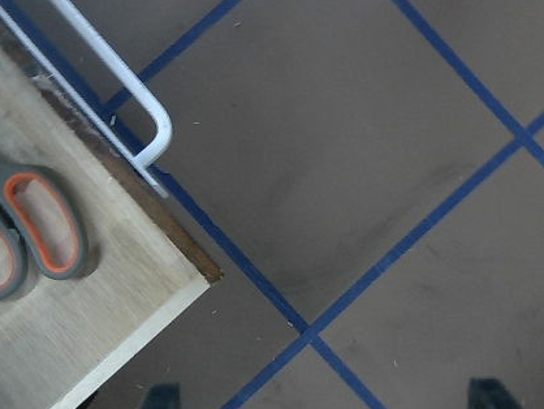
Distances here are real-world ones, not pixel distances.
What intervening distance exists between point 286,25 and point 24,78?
0.235 meters

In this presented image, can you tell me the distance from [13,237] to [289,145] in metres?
0.223

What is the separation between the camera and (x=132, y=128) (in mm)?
486

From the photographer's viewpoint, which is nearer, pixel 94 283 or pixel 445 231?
pixel 94 283

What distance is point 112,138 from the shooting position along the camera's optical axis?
12.78 inches

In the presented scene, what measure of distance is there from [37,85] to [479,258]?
1.182 ft

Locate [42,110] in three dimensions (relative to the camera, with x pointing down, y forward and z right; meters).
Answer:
(-0.051, 0.325, -0.124)

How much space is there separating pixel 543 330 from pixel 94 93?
1.354 ft

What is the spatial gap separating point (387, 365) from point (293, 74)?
24.7cm

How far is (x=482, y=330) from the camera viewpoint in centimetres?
49.4

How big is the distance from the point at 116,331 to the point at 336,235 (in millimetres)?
199

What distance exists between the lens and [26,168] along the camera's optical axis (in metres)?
0.357

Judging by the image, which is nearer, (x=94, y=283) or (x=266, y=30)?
(x=94, y=283)

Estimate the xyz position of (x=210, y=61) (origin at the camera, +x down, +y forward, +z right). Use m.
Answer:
(-0.115, 0.487, -0.050)

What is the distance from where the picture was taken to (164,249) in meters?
0.326

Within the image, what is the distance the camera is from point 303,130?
48.9 cm

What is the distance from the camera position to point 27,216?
0.362 metres

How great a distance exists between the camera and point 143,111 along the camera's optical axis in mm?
486

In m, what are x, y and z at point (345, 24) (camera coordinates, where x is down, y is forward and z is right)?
(-0.147, 0.488, 0.060)

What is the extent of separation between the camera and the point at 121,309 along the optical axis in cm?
36.5

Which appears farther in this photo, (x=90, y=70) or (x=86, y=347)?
(x=90, y=70)
